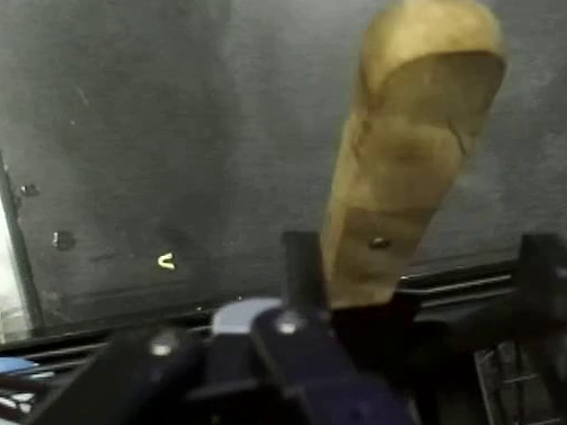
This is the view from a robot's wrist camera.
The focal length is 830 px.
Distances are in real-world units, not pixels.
How far is pixel (44, 80) to pixel (67, 140)?
0.031 m.

If you measured straight from pixel (297, 157) to pixel (81, 197) with a ruler, what would you get?
0.112 m.

Checking: how far is pixel (198, 303) from my camera right now?
0.430 m.

